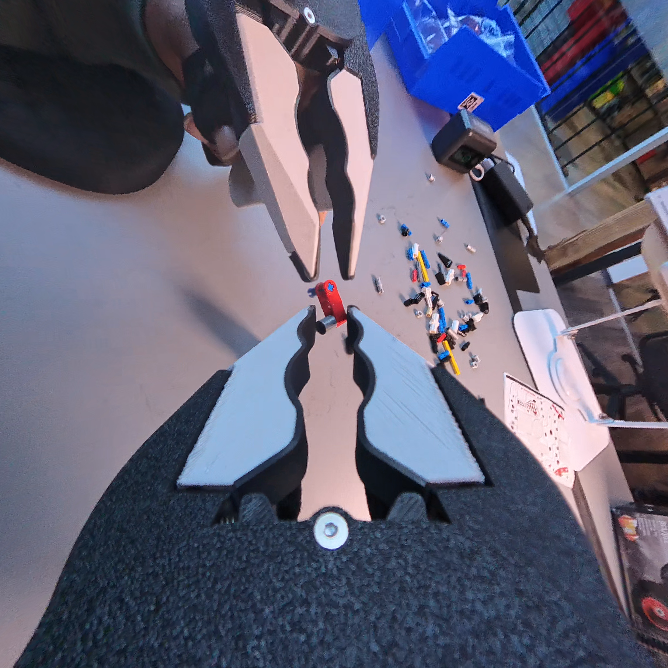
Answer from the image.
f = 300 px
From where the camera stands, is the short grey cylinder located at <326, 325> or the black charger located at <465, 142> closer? short grey cylinder
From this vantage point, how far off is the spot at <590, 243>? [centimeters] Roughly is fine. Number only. 209
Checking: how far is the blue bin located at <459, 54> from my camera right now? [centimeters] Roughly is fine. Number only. 43
